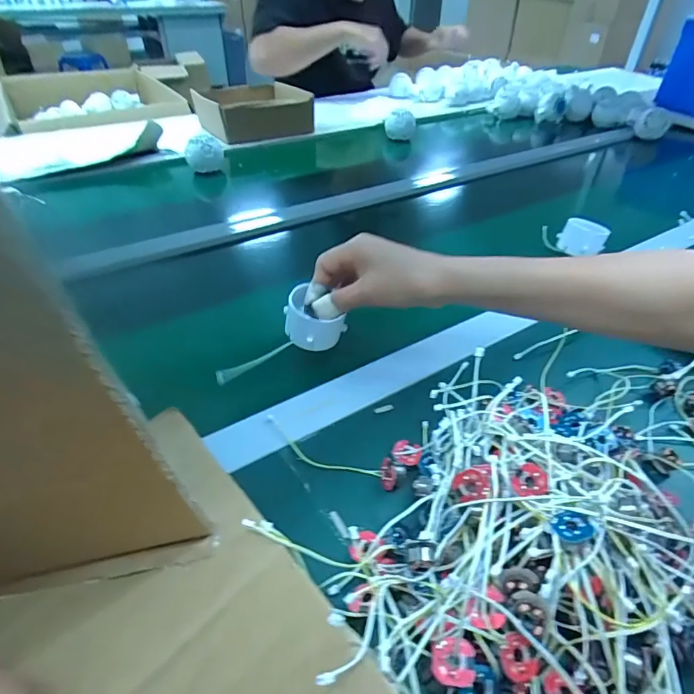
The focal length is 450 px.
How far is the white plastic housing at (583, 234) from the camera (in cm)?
56.5
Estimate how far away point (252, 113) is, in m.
0.931
